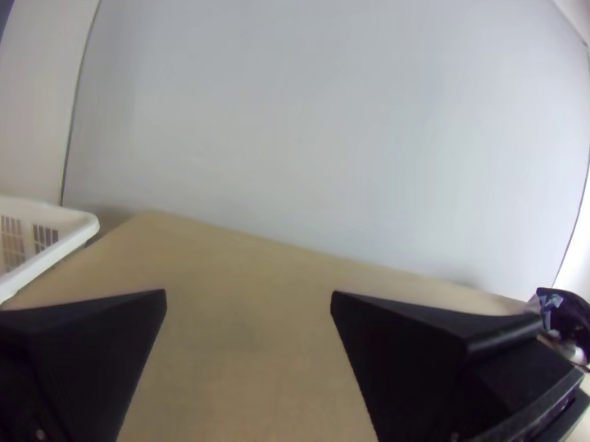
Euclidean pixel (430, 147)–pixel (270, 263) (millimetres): 507
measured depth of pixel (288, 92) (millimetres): 608
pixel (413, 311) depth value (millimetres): 72
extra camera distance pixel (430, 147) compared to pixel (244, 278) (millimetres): 260
